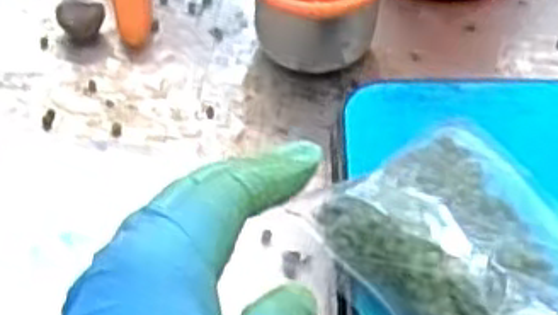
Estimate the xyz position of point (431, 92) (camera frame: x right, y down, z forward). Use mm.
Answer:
(70, -29, 483)

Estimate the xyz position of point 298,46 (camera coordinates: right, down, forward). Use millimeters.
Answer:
(10, -59, 556)

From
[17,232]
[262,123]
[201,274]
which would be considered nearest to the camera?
[201,274]

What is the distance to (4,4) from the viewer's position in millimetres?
596

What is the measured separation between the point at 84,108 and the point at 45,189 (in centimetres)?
5.9

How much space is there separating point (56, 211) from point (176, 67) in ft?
0.395

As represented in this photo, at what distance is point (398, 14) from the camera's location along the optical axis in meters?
0.595

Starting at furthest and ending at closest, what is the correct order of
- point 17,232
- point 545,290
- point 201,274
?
point 17,232, point 545,290, point 201,274

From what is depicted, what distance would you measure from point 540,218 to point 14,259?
0.758 feet

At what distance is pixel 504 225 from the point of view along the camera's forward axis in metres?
0.406

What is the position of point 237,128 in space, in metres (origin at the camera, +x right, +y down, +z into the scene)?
(-0.022, -0.015, 0.537)

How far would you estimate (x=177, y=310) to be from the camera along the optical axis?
0.308 m

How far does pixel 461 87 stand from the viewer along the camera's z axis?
0.485 meters

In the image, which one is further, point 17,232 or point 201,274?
point 17,232

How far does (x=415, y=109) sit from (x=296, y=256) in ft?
0.284

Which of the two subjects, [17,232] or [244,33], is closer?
[17,232]

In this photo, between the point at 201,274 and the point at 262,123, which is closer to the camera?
the point at 201,274

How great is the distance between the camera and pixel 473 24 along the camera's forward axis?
593 mm

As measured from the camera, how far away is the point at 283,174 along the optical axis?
0.366 metres

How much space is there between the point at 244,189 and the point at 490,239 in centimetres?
10.6

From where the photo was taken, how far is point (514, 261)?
38.6 cm

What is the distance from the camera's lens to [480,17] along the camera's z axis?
598mm

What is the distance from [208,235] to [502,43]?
31.2cm
